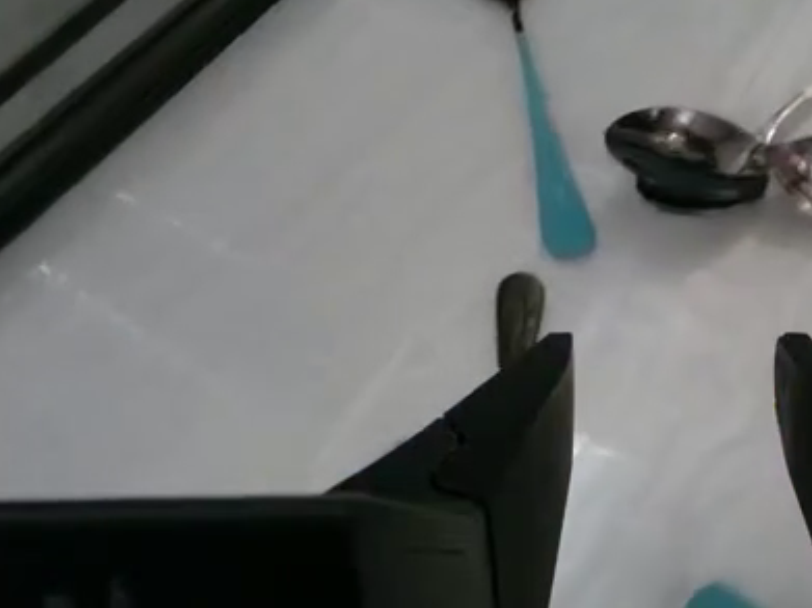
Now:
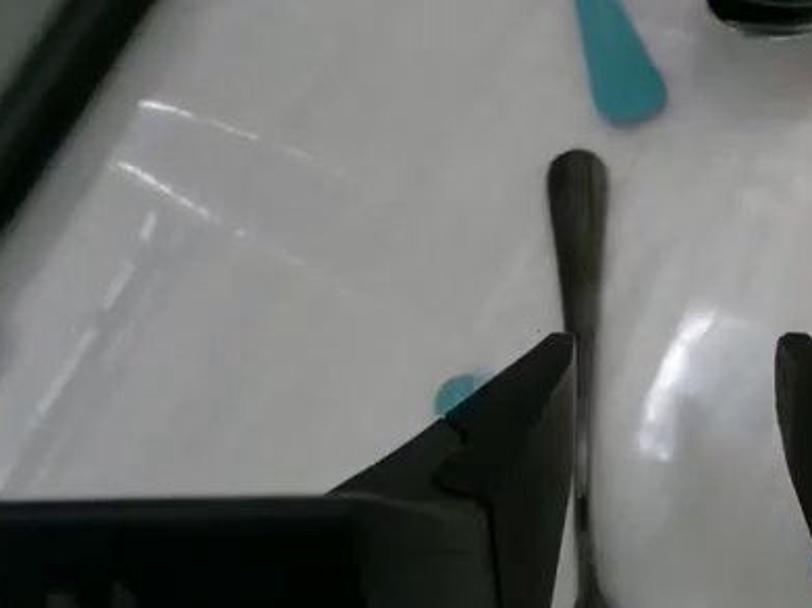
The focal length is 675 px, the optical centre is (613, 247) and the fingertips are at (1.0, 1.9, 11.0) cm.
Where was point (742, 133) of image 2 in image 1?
[646, 280]
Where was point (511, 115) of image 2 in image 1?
[473, 238]
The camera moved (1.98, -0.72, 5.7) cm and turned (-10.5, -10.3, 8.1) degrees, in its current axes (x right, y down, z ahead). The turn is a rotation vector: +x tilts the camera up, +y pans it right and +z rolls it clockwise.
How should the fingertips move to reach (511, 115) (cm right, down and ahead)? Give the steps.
Same point in image 1: (473, 238)
Lens distortion: small
Corrected for the turn = (473, 238) rotated by (10.5, 10.3, -8.1) degrees = (586, 126)
Disparity in x = 586 - 511 = 75 px
Pixels from centre = 586 - 613 = -27 px
Depth = (focal length * move right - pixels from centre * move ahead) / disparity = (675 * 1.98 - (-27) * 5.7) / 75 = (1336.5 - (-153.9)) / 75 = 1490.4 / 75 = 19.9 cm
Right of the camera = (x - centre x) * depth / focal length = (511 - 613) * 19.9 / 675 = -3.0 cm
Down from the camera = (y - centre y) * depth / focal length = (115 - 247) * 19.9 / 675 = -3.9 cm
Offset = (right, down, depth) - fingertips = (-3.0, -3.9, 19.9) - (1.0, 1.9, 11.0) = (-4.0, -5.8, 8.9) cm
Would the fingertips close on that exact spot? no
